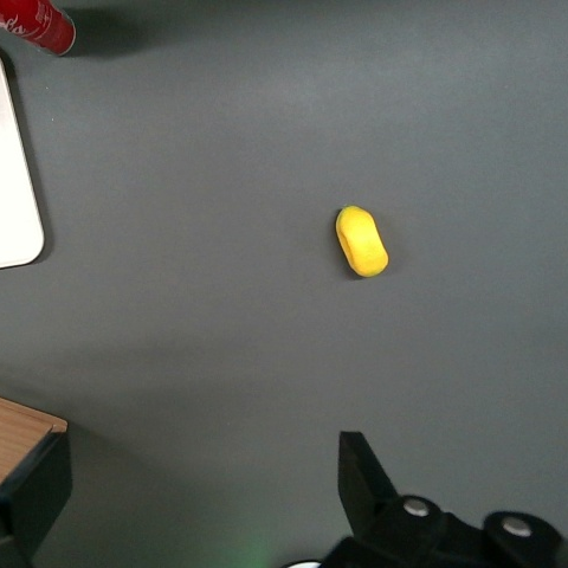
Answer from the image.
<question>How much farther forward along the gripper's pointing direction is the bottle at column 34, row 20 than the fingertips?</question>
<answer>Approximately 31.3 cm</answer>
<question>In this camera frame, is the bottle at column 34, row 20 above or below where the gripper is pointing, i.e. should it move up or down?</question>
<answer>Up</answer>
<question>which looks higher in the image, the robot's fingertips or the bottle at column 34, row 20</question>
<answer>The bottle at column 34, row 20</answer>
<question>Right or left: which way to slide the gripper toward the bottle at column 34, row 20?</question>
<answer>Left</answer>
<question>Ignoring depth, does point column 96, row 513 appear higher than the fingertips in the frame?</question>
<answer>No</answer>
